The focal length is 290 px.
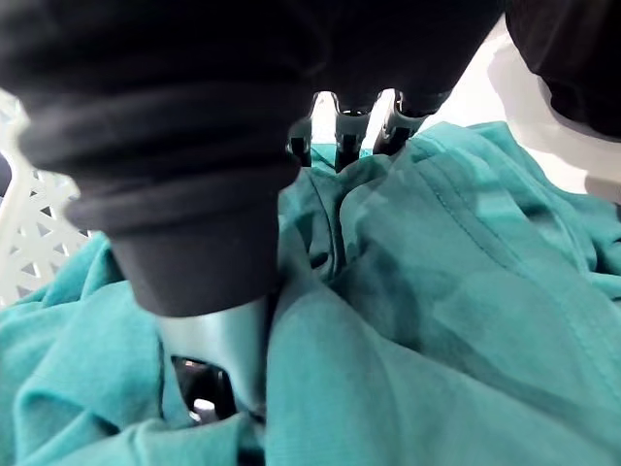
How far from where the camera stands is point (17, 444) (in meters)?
0.070

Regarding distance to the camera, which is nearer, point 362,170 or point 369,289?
point 369,289

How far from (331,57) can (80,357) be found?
96 mm

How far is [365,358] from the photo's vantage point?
0.067 meters

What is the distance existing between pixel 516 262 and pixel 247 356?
0.312 feet

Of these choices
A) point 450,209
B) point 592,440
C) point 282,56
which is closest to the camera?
point 282,56

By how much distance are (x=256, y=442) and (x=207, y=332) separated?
0.026 m

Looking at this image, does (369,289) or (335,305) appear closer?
(335,305)

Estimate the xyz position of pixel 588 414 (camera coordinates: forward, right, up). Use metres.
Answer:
(0.073, 0.073, -0.044)

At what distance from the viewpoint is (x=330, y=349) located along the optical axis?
65 mm

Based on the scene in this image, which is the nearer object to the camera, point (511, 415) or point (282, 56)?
point (282, 56)

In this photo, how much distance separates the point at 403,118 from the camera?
11.2cm

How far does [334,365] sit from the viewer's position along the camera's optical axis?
63 mm

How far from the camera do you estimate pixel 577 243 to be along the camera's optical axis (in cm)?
11.3

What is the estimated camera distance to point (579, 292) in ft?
0.303

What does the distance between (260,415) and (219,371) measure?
1.5 centimetres

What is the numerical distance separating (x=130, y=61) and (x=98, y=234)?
0.104 meters

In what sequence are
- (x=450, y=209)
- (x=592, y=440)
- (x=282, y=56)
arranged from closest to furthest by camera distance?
(x=282, y=56)
(x=592, y=440)
(x=450, y=209)

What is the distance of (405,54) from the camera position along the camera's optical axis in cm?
6.6

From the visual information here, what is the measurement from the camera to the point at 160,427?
6.6 centimetres

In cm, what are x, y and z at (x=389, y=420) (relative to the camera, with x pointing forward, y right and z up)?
(6.2, 1.8, -3.7)

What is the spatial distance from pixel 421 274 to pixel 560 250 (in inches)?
2.20

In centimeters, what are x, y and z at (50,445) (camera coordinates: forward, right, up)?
(6.7, -5.9, -4.7)
